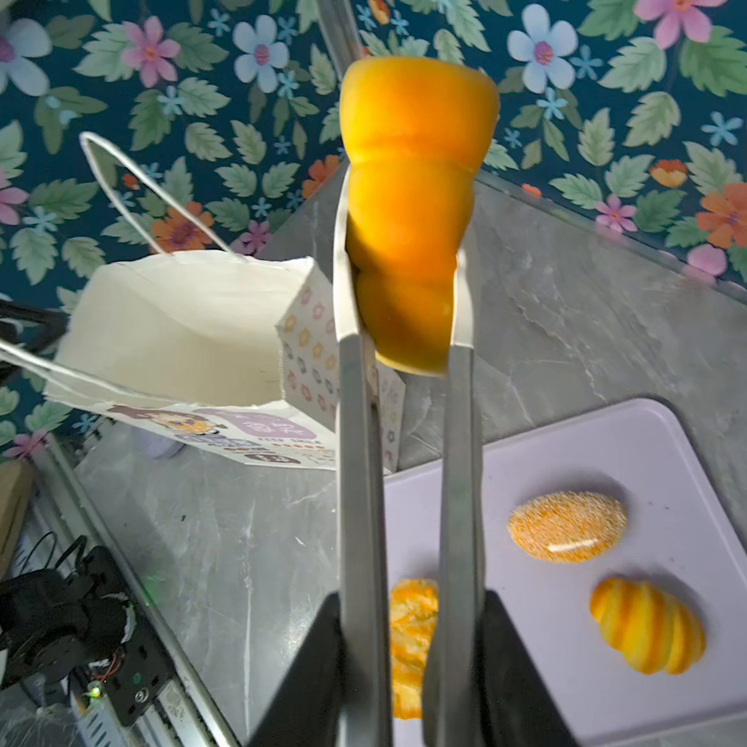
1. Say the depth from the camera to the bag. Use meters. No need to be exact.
Its depth is about 0.40 m.
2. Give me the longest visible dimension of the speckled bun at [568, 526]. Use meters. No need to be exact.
It measures roughly 0.11 m.
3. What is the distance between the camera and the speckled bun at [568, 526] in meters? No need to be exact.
Roughly 0.41 m.
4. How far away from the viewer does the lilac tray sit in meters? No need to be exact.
Close to 0.47 m.
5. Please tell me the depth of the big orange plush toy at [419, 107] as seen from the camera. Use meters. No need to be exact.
That's 0.13 m.
